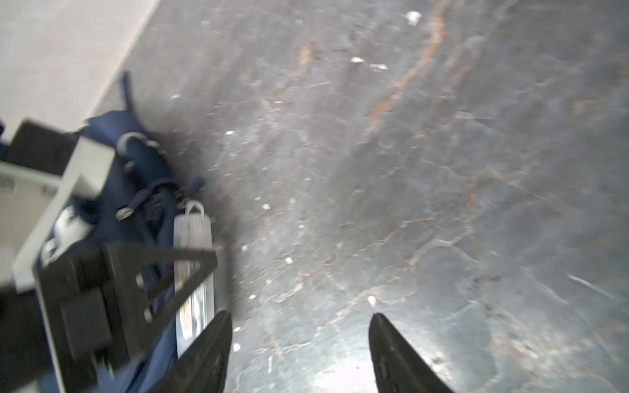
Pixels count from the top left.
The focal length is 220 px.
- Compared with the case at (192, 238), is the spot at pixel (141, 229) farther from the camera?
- Yes.
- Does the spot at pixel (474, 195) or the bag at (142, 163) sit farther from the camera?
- The bag at (142, 163).
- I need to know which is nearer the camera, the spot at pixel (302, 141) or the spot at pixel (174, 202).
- The spot at pixel (302, 141).
